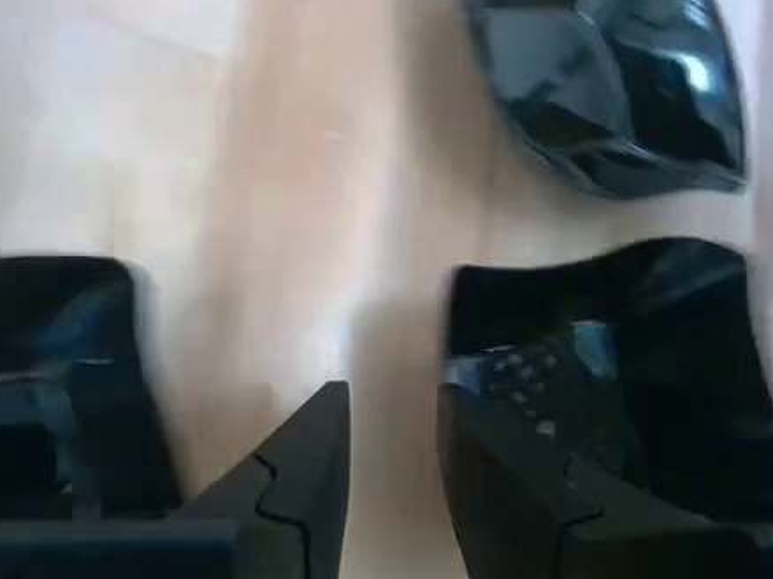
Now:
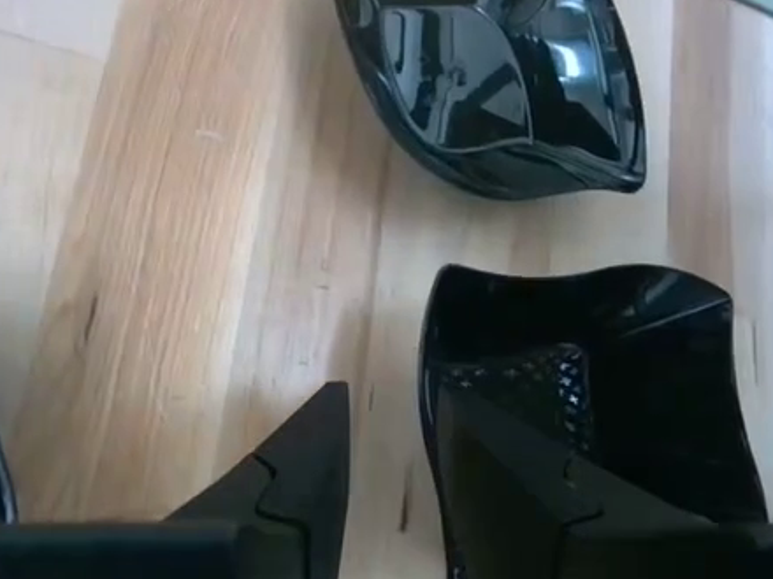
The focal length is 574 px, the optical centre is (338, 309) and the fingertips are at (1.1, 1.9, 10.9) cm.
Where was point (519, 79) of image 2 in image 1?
[620, 86]
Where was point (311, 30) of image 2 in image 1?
[425, 33]
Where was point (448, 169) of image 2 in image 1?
[551, 168]
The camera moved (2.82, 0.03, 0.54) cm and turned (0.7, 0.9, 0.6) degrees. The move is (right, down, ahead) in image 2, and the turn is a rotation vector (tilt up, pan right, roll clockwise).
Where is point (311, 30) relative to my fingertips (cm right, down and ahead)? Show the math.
Match in image 1: (425, 33)
Lens distortion: small
Corrected for the turn = (425, 33) rotated by (-0.7, -0.9, -0.6) degrees = (412, 41)
Disparity in x = 412 − 311 = 101 px
Pixels from centre = 412 − 338 = 74 px
Depth = (focal length × move right − pixels from centre × move ahead) / disparity = (574 × 2.82 − 74 × 0.54) / 101 = (1618.68 − 39.96) / 101 = 1578.72 / 101 = 15.6 cm
Right of the camera = (x − centre x) × depth / focal length = (311 − 338) × 15.6 / 574 = -0.7 cm
Down from the camera = (y − centre y) × depth / focal length = (30 − 309) × 15.6 / 574 = -7.6 cm
From the fingertips = (right, down, depth) − fingertips = (-0.7, -7.6, 15.6) − (1.1, 1.9, 10.9) = (-1.8, -9.5, 4.7) cm
Between the fingers? no
